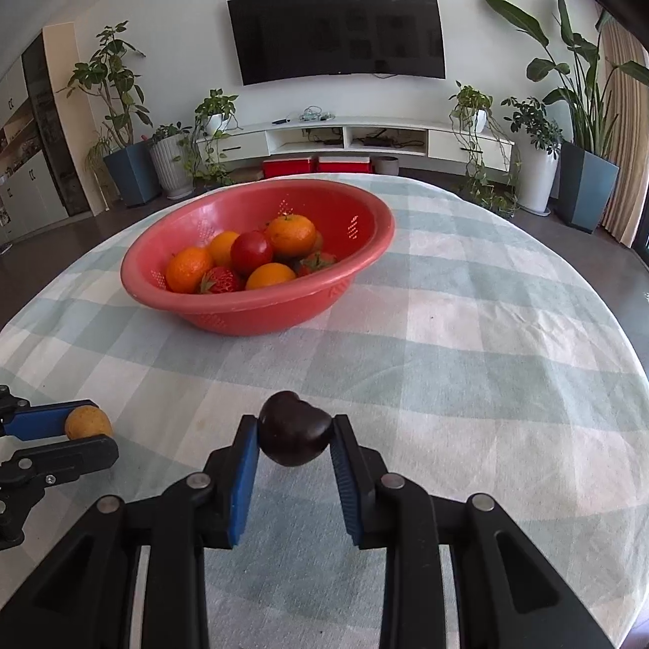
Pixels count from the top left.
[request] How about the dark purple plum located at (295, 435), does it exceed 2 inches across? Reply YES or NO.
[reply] NO
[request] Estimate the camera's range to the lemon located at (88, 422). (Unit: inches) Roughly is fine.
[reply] Maybe 5 inches.
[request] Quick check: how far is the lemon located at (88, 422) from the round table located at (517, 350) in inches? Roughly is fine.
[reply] That's roughly 10 inches.
